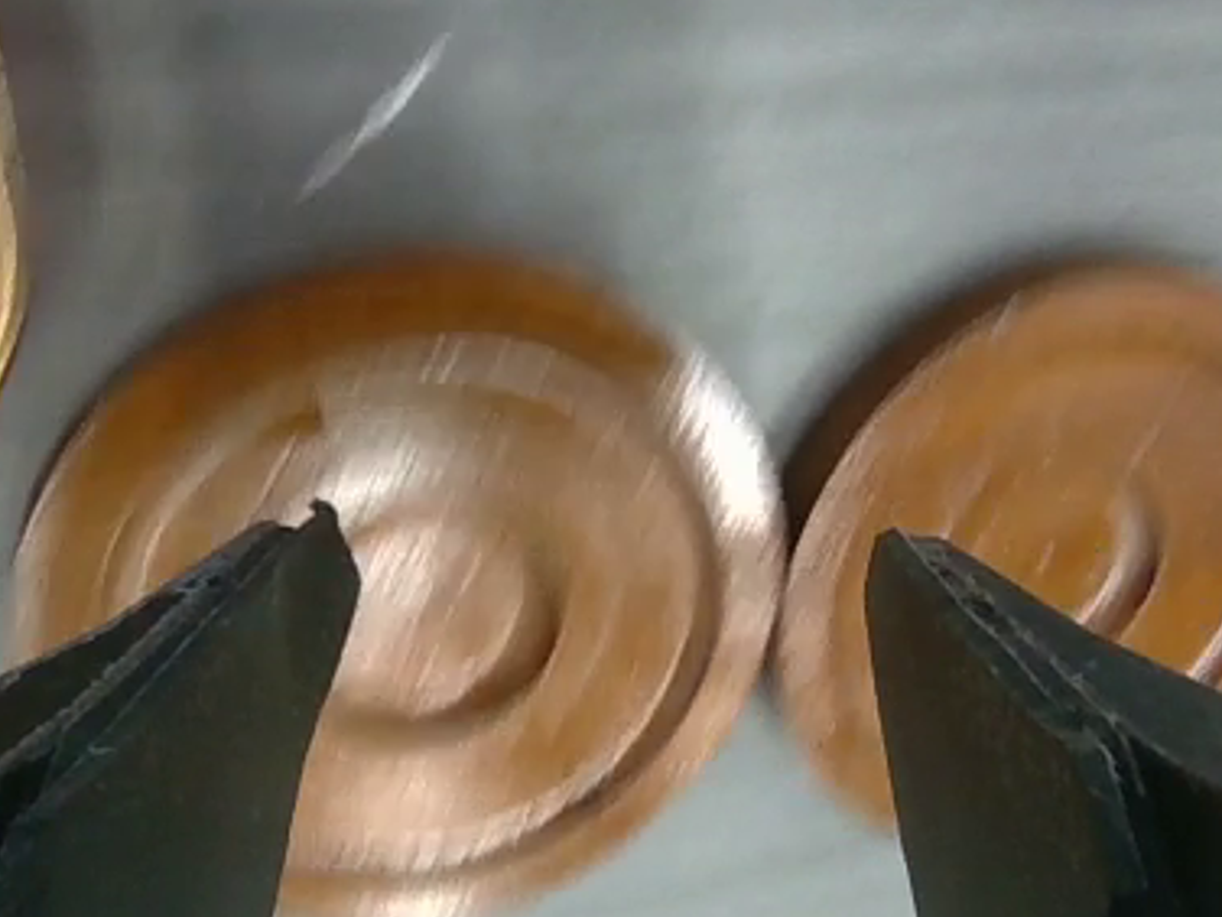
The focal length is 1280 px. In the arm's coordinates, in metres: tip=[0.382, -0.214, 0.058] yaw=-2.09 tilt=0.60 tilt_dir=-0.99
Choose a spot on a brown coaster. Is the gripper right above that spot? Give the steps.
Brown coaster: pixel (544, 476)
Spot straight below the gripper: (527, 447)
Error right in the picture ≈ 0.002 m
Error up in the picture ≈ -0.004 m
Picture right, in the arm's axes = (cos(yaw), sin(yaw)) = (cos(-2.09), sin(-2.09)) = (-0.496, -0.868)
Picture up, in the arm's axes = (-sin(yaw), cos(yaw)) = (0.868, -0.496)
Move = error right · picture right + error up · picture up = 0.002 · (-0.496, -0.868) + (-0.004) · (0.868, -0.496) = (-0.004, 0.000) m
Goal = tip + move = (0.382, -0.214) + (-0.004, 0.000) = (0.378, -0.214) m
Length of the move = √((-0.004)² + 0.000²) = 0.004 m
Lined up (within 0.02 m)? 0.004 < 0.02, so yes
